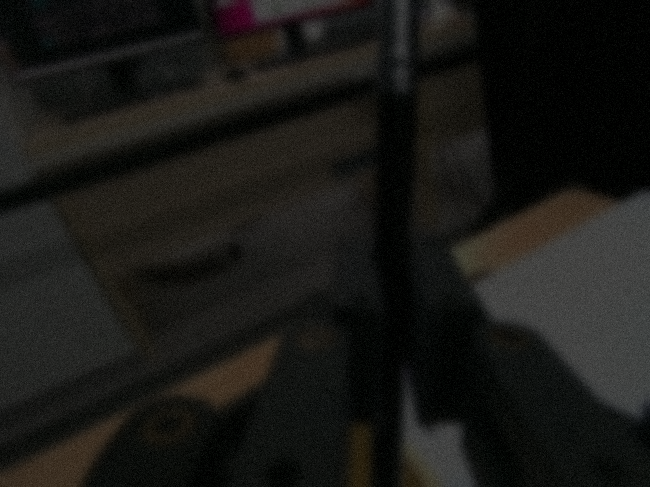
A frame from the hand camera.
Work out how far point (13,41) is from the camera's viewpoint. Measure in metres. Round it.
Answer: approx. 1.3 m
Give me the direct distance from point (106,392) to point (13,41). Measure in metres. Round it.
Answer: approx. 1.1 m
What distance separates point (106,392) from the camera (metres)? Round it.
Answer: approx. 1.4 m
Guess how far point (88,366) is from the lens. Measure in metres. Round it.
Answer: approx. 1.4 m
